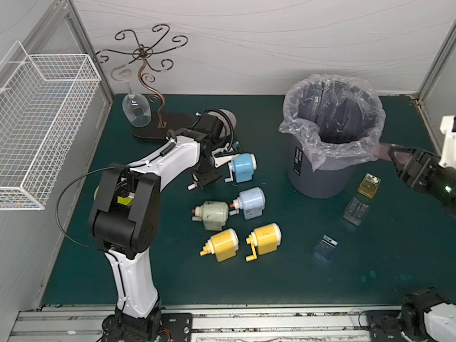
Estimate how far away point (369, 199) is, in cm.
96.9
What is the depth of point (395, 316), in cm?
76.2
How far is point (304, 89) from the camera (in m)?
0.863
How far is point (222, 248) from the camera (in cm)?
80.2
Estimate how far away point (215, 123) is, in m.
0.816
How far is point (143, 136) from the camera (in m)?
1.085
